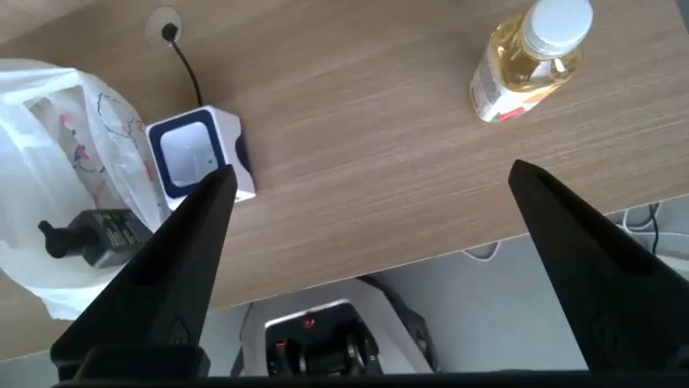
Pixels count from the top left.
The distance from the camera to the spot at pixel <238, 94> is 18.5 inches.
In this image, the depth of the spot at pixel <314, 251> is roughly 17.3 inches.
The depth of the spot at pixel <655, 88> is 15.0 inches.
The distance from the camera to the spot at pixel <412, 94> comes out to 16.7 inches.
The camera depth at the spot at pixel <127, 152> is 16.7 inches.
From the look of it, the spot at pixel <394, 332> is 35.3 inches from the camera.
A straight line from the spot at pixel <655, 88> to the spot at pixel <319, 195> would be 15.3 inches long.
A straight line from the spot at pixel <238, 94> to the spot at pixel <394, 332> would be 27.5 inches long.
